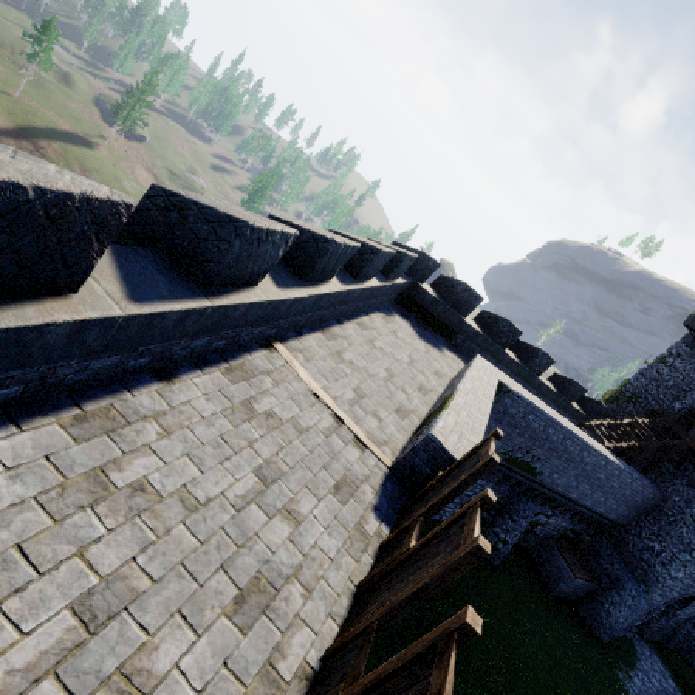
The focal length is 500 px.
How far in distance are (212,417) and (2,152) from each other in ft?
10.9

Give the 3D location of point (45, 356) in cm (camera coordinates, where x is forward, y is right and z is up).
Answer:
(412, -243, -9)

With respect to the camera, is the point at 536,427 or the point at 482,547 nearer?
the point at 482,547

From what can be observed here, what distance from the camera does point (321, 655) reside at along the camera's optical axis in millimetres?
4550

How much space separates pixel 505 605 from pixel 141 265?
20173mm

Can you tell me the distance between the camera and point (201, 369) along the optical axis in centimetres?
664

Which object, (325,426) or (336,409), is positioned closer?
(325,426)

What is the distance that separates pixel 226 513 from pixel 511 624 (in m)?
18.3

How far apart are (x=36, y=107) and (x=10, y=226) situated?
90997 mm

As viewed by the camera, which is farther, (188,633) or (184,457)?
(184,457)

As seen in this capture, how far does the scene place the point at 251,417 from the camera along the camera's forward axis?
6636 millimetres

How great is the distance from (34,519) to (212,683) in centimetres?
182

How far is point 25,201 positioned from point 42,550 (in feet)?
7.93

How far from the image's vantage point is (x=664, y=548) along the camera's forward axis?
2374 centimetres

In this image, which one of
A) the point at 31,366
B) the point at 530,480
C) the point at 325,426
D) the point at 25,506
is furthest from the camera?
the point at 530,480

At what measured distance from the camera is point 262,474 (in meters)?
5.93

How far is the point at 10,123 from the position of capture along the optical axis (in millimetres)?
68789

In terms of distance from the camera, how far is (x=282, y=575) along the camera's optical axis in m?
4.96

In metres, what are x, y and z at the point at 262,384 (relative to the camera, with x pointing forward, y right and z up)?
(7.38, -1.25, -0.57)

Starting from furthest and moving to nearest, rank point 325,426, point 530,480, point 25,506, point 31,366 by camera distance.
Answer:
1. point 530,480
2. point 325,426
3. point 31,366
4. point 25,506

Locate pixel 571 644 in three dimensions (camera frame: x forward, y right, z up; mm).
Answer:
(20787, 9889, -13117)

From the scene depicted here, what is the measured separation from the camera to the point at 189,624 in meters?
3.97

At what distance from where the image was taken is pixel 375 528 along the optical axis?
6.68m
